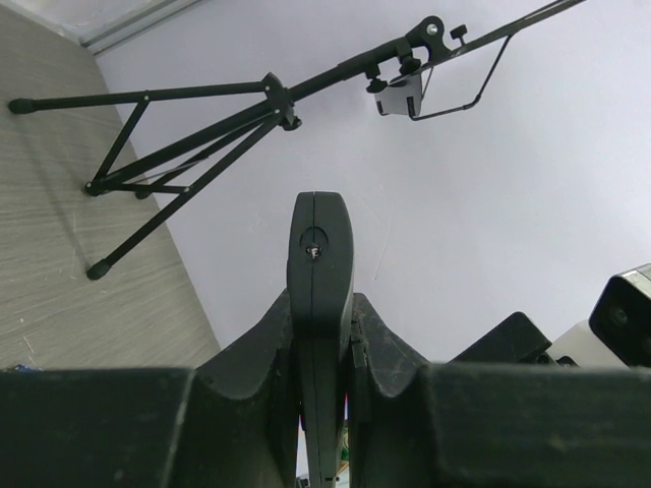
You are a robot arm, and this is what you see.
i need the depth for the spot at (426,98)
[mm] 764 mm
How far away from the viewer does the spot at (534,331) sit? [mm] 217 mm
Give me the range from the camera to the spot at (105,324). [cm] 54.0 cm
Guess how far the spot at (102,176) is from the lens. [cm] 60.5 cm
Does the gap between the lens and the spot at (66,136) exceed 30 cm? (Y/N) Y
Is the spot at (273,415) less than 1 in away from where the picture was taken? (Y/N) N
